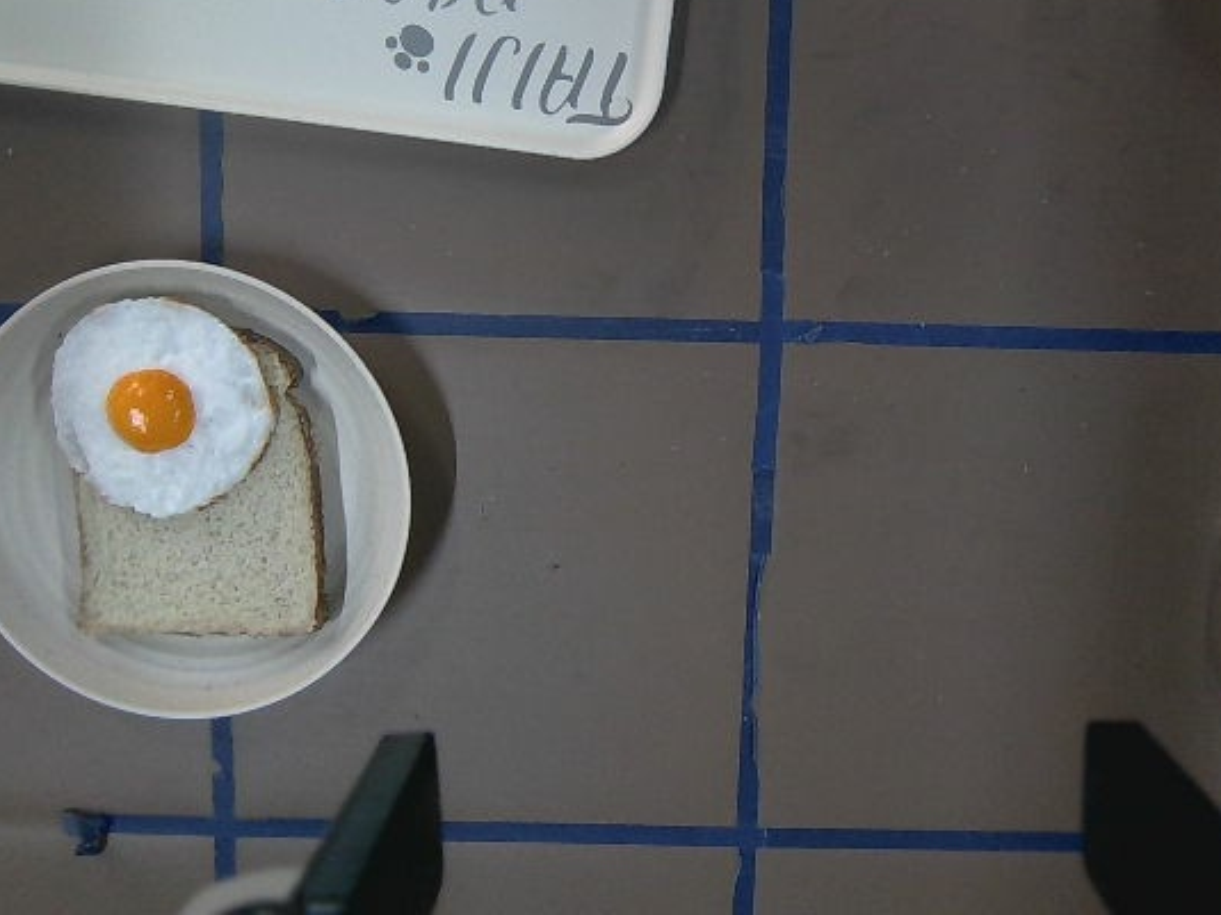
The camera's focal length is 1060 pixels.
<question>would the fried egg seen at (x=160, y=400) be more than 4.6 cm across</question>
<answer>yep</answer>
